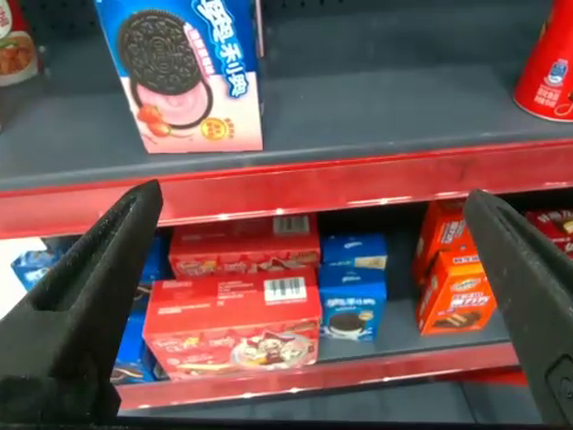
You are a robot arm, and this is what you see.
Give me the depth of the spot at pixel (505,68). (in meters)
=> 0.399
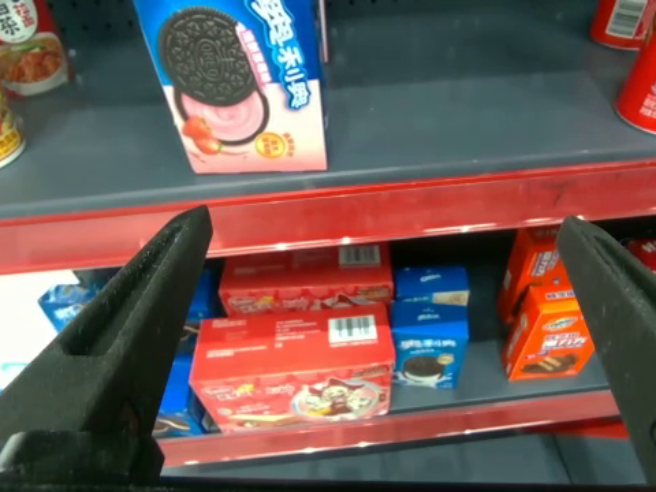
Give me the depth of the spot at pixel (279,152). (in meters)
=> 0.320
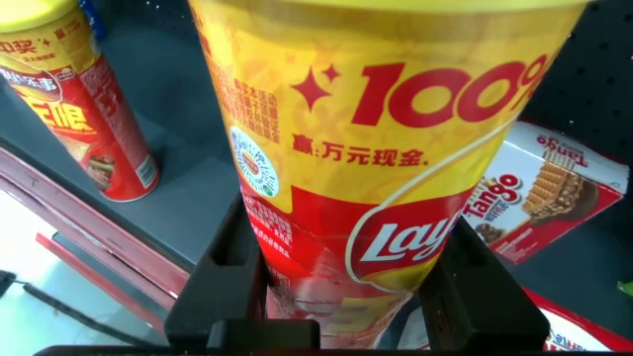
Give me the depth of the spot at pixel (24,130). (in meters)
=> 0.413
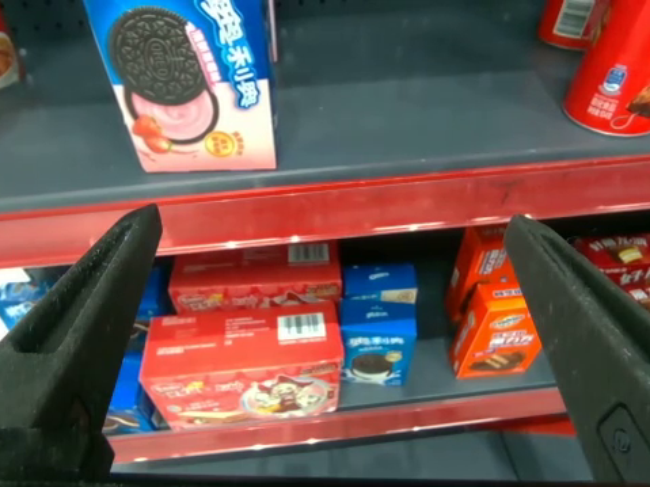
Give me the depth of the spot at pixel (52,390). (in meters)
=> 0.069
